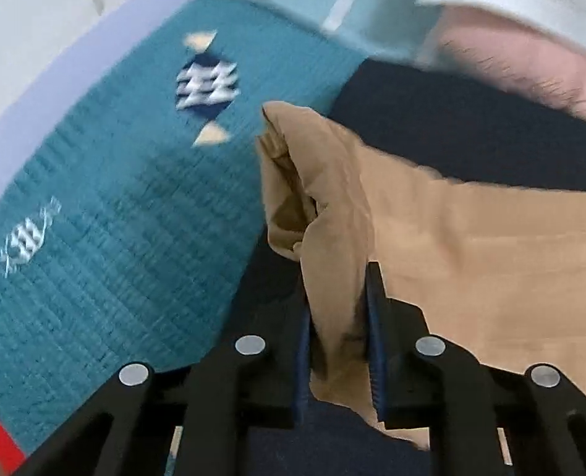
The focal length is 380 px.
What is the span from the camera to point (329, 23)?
333mm

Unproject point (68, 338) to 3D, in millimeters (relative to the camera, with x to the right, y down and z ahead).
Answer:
(-192, 92, 277)

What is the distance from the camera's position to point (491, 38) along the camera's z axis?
0.776 ft

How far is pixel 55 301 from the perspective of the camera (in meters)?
0.290

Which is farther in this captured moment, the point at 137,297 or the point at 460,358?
the point at 137,297

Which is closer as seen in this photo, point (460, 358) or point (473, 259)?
point (460, 358)

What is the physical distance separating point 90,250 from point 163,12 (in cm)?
30.9

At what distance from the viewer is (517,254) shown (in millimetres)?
176

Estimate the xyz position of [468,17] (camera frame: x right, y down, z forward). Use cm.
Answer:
(13.5, -17.0, 23.6)

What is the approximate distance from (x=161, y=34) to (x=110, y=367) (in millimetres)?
356

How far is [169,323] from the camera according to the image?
0.280 metres

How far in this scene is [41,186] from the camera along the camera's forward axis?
0.332 m

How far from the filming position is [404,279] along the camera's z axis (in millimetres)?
173

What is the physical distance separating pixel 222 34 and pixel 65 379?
0.375 metres

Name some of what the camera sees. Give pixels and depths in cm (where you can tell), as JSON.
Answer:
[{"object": "dark navy garment", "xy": [462, 124]}, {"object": "teal bedspread", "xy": [104, 224], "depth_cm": 31.0}, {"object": "jacket", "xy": [524, 261], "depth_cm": 17.4}]

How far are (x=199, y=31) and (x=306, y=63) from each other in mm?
140

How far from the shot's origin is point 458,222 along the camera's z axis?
7.25 inches

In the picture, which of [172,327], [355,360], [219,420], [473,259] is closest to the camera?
[219,420]
